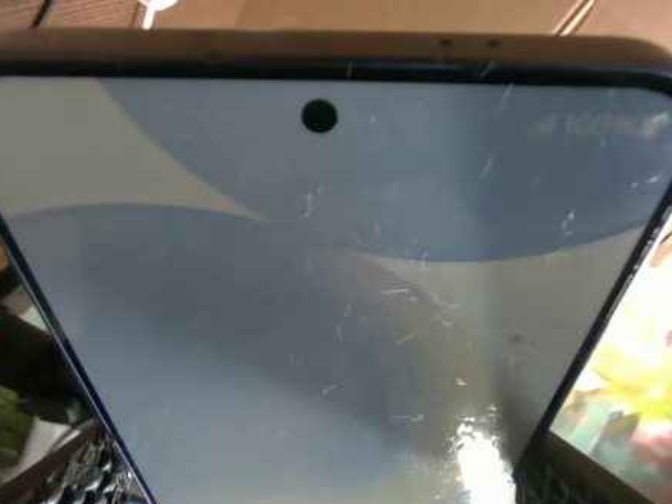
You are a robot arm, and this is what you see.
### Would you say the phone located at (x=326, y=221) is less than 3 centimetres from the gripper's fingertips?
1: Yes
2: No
2

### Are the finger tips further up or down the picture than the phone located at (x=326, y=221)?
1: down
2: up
1

